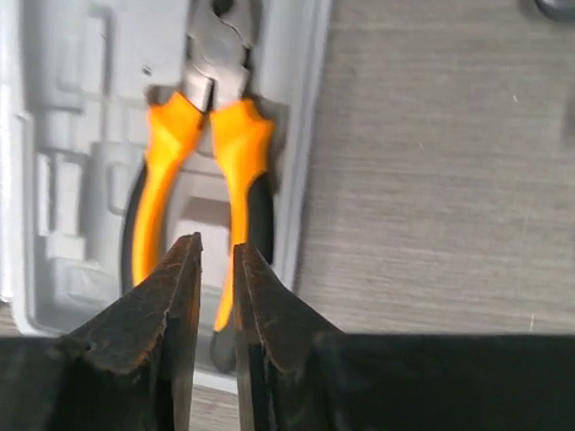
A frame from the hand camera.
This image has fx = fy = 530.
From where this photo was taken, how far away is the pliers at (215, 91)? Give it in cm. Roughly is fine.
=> 19
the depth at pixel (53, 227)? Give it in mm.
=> 223
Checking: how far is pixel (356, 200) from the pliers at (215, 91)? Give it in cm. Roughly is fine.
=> 7
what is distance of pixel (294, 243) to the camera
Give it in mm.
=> 200
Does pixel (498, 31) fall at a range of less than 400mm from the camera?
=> Yes
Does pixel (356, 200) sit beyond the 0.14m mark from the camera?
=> Yes
